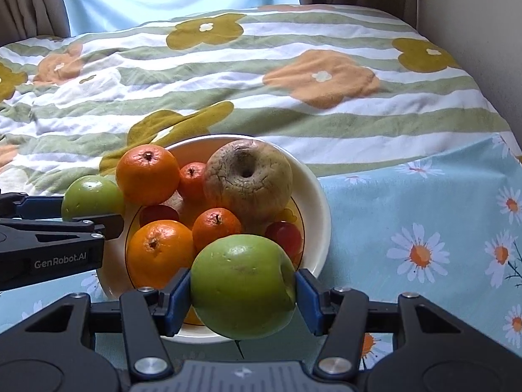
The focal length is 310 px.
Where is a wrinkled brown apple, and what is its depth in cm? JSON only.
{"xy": [248, 176], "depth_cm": 24.4}
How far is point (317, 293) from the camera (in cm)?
10.3
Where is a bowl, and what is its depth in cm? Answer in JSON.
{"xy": [309, 212], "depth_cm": 25.8}
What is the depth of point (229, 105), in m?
0.644
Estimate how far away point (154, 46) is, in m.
0.915
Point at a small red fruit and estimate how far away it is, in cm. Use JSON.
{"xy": [283, 233], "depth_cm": 24.1}
